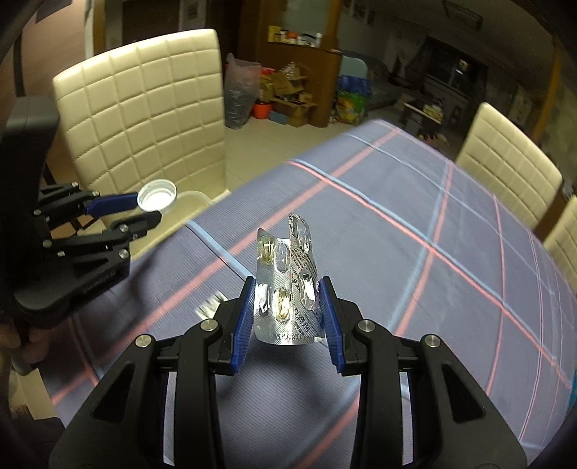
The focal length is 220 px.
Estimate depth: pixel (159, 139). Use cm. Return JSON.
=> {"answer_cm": 41.4}
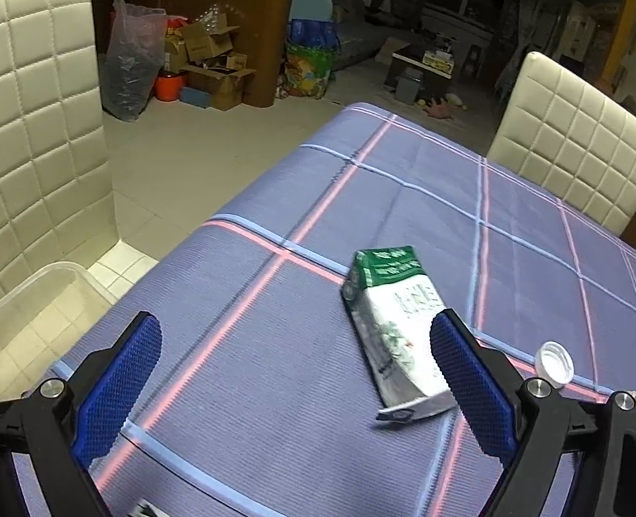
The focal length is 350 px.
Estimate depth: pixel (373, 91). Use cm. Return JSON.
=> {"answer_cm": 297.1}
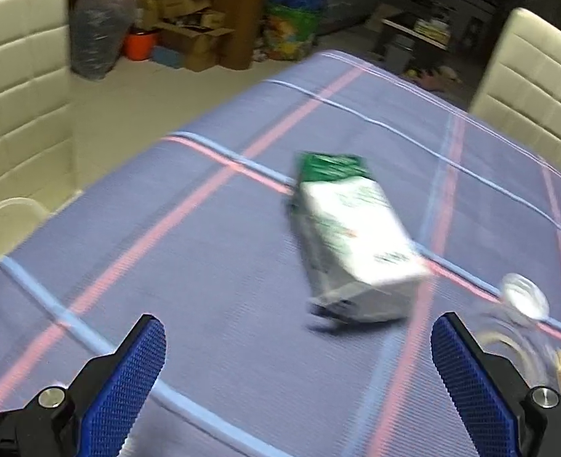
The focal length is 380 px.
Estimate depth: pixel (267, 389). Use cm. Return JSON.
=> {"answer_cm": 16.8}
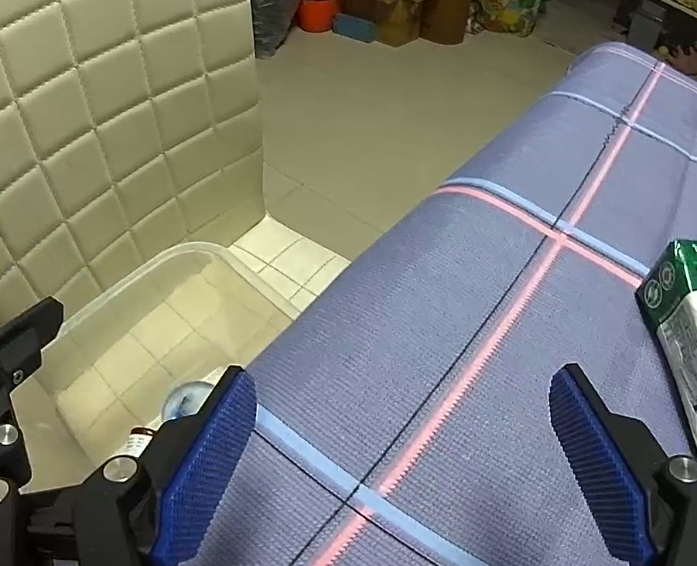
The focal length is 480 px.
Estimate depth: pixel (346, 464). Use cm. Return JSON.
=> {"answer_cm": 16.1}
